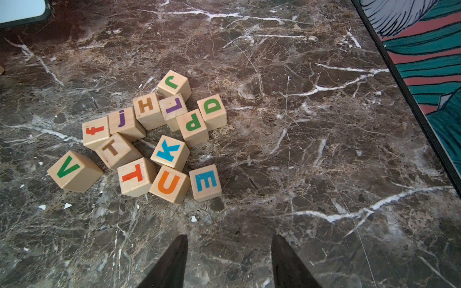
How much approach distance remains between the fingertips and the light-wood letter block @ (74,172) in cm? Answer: 8.0
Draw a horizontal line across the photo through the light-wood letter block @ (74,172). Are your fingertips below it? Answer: yes
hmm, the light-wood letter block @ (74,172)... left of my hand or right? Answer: left
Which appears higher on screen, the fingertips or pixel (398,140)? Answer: pixel (398,140)
